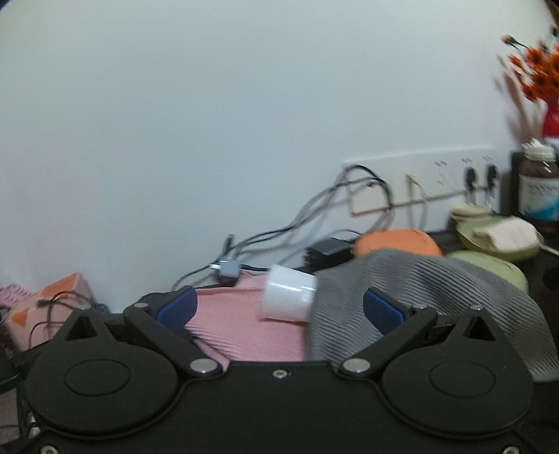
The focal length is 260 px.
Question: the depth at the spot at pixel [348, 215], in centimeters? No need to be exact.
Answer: 44 cm

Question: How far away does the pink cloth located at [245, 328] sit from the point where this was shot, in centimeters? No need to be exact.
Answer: 25 cm

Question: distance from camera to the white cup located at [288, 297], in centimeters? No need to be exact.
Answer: 25 cm

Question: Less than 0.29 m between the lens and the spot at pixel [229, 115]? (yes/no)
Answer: no

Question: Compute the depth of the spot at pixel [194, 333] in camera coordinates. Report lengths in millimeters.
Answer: 241 mm

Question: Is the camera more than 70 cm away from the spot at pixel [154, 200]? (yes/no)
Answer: no

